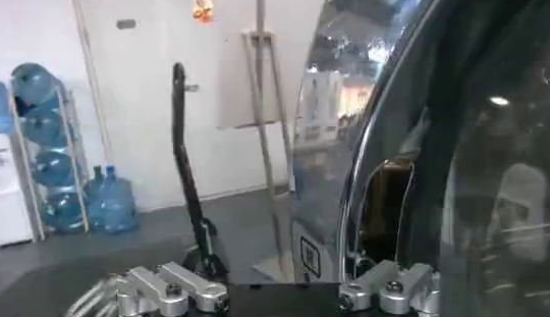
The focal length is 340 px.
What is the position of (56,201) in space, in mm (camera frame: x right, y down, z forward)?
(-1832, 357, 2706)

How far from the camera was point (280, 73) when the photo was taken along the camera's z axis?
1553mm

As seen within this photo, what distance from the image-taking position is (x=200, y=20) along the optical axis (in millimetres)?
3224

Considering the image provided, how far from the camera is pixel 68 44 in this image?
2.90 metres

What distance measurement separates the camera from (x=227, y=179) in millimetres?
3441

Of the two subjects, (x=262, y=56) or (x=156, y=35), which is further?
(x=156, y=35)

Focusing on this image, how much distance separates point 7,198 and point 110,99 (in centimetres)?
117.4

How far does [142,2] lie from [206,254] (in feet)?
9.24

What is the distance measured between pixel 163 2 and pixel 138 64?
2.031 feet

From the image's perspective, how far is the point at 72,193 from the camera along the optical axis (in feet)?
9.06

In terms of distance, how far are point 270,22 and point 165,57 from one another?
2047mm

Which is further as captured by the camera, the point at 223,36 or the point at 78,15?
the point at 78,15

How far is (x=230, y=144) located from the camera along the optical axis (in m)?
3.42

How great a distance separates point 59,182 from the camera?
2.72 metres

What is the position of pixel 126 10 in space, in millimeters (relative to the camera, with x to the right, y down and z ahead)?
(-1354, -1343, 3053)

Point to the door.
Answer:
[458, 164]

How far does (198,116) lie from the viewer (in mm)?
3325
